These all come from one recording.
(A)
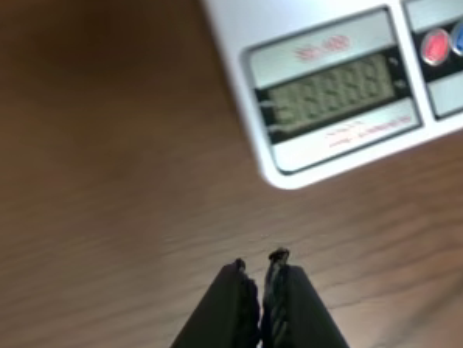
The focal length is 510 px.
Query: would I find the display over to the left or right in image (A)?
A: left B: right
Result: B
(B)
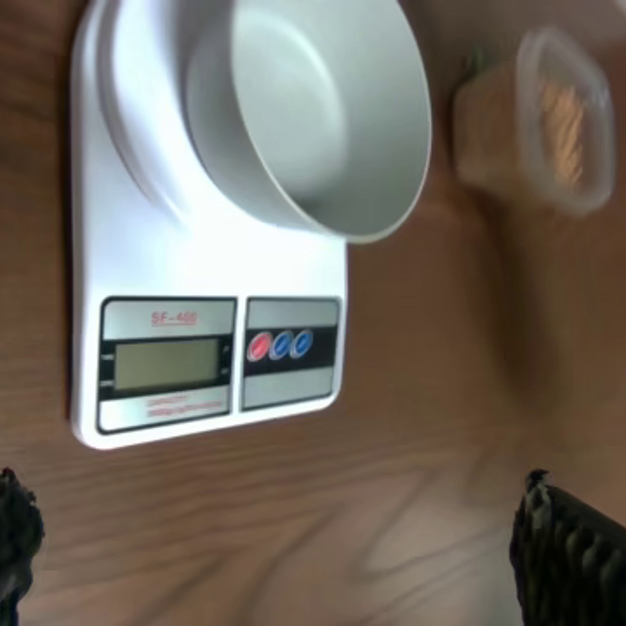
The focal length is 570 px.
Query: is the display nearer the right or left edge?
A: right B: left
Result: B
